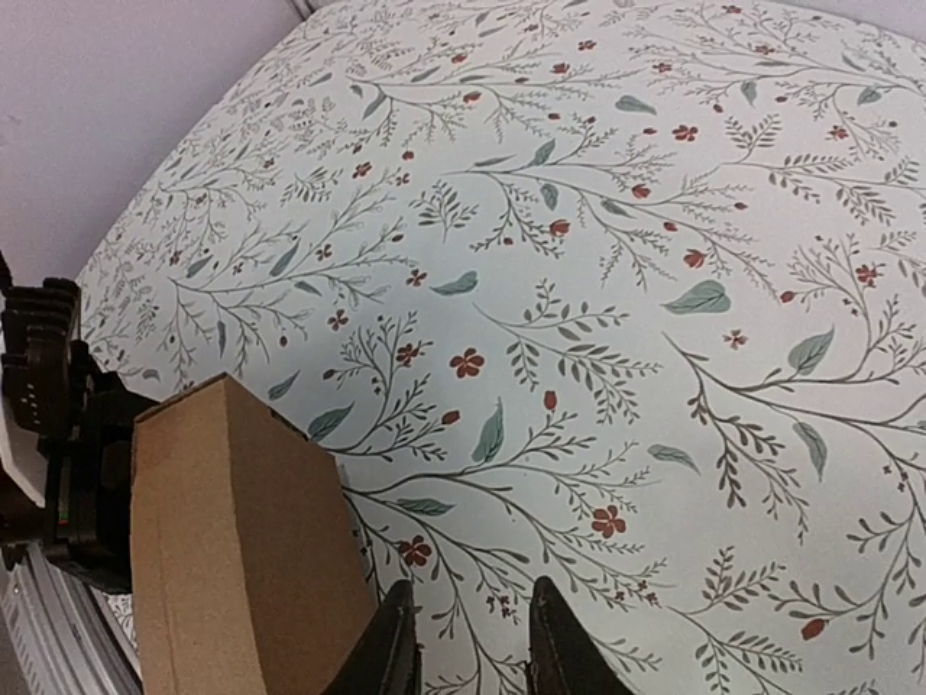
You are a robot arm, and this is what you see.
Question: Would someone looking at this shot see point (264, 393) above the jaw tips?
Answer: Yes.

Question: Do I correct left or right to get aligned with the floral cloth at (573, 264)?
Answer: Right.

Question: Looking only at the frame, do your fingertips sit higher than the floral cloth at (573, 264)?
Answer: No.

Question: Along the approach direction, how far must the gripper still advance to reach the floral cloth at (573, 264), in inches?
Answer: ~7.4 inches.

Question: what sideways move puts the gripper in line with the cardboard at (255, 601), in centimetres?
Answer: Left by 6.2 centimetres.

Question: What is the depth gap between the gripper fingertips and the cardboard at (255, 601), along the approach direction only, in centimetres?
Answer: ~1.6 centimetres.

